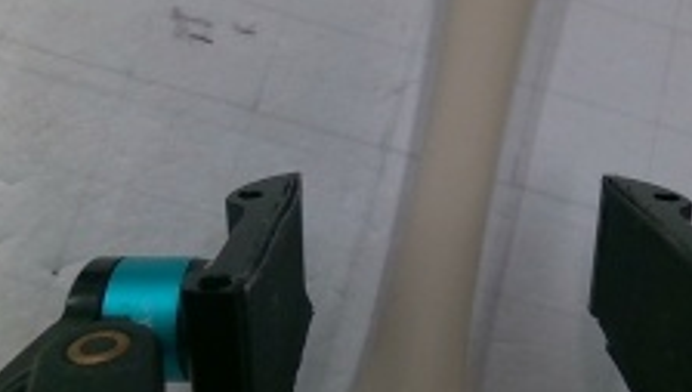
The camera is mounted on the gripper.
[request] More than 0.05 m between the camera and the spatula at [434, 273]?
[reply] yes
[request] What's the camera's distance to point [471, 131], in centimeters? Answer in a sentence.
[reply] The estimated depth of point [471, 131] from the camera is 12.2 cm.
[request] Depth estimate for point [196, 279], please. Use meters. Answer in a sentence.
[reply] Relative to the camera, point [196, 279] sits at a depth of 0.074 m.
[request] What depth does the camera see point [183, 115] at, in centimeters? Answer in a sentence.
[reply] The camera sees point [183, 115] at a depth of 12.1 cm.
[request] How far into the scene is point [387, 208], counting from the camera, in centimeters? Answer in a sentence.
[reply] The estimated depth of point [387, 208] from the camera is 11.9 cm.
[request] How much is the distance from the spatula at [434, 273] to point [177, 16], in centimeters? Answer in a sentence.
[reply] The 3D distance between the spatula at [434, 273] and point [177, 16] comes to 6.6 cm.
